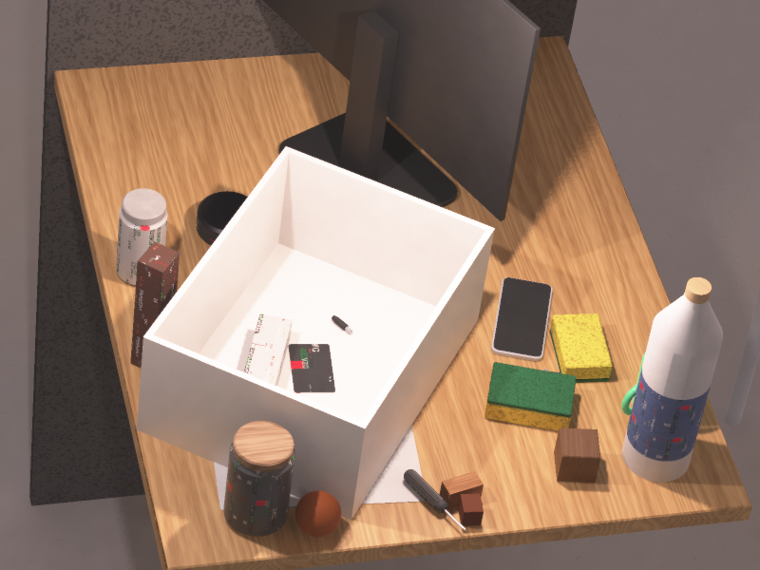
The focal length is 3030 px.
Does the block seen at (460, 487) sit beyond the 800 centimeters mark from the camera?
No.
Has the sponge seen at (580, 347) got more than 200 centimeters of space between it and the camera?
Yes.
Estimate the depth separation of pixel (64, 497) relative to the card seen at (312, 368).
Approx. 102 centimeters.
